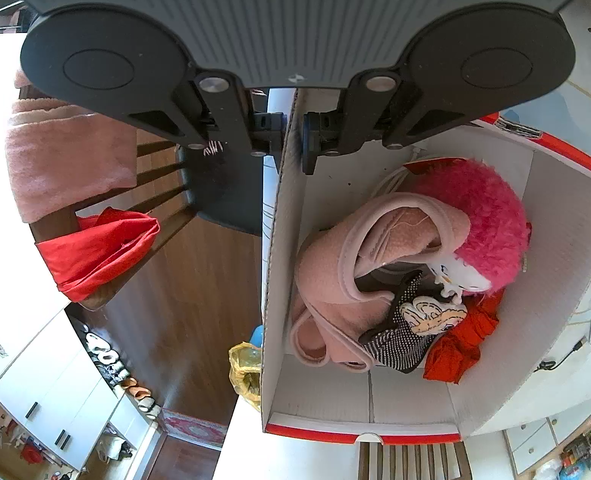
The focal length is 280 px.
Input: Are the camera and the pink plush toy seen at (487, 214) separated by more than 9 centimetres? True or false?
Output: true
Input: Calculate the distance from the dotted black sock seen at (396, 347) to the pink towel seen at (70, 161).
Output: It's about 43.3 centimetres.
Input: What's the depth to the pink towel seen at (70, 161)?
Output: The depth is 27.4 centimetres.
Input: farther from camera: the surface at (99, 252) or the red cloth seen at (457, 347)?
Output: The surface at (99, 252) lies farther out.
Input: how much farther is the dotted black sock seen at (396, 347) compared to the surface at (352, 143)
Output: About 13.8 centimetres further away.
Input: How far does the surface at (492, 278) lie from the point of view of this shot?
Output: Close to 14.0 centimetres.
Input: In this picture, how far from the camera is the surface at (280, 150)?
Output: It's 10.2 centimetres away.
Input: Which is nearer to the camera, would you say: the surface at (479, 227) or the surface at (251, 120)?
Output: The surface at (251, 120), by the look of it.
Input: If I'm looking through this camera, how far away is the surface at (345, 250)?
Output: Looks like 13.9 centimetres.
